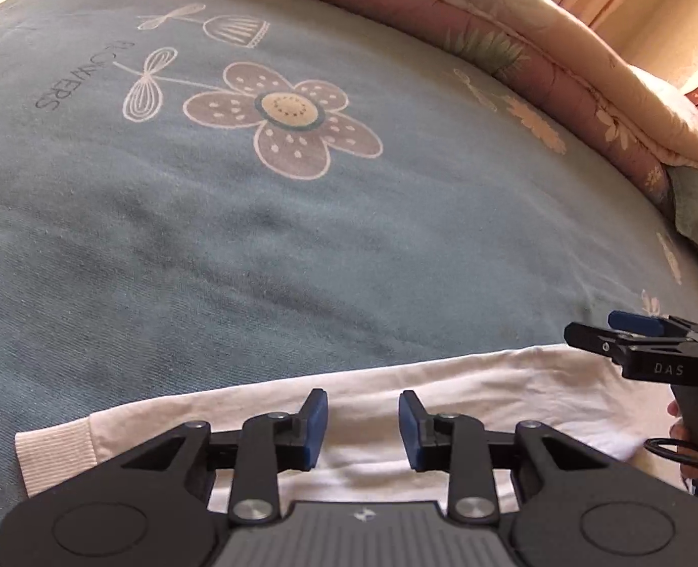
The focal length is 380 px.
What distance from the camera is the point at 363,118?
0.34 metres

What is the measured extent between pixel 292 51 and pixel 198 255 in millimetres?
313

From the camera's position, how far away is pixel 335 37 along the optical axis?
0.45 metres

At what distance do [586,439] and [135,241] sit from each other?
34.1 cm

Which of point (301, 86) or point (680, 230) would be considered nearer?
point (301, 86)

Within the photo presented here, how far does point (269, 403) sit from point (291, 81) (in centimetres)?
31.1

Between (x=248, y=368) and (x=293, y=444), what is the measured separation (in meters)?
0.09

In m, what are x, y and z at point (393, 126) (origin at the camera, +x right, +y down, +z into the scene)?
(0.044, -0.160, 0.356)

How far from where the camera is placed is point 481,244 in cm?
30.2

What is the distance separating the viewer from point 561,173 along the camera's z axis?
48.9 cm

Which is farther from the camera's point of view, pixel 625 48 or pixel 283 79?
pixel 625 48

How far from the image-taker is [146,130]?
0.24m

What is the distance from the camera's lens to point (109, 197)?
198 mm

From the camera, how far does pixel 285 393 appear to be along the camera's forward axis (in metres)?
0.17

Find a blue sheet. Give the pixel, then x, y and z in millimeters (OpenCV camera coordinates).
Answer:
(318, 251), at (-19, -20, 234)

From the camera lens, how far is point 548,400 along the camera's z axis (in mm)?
236

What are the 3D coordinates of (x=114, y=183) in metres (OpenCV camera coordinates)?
(-0.151, -0.067, 0.204)

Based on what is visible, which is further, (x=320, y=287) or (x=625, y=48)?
(x=625, y=48)
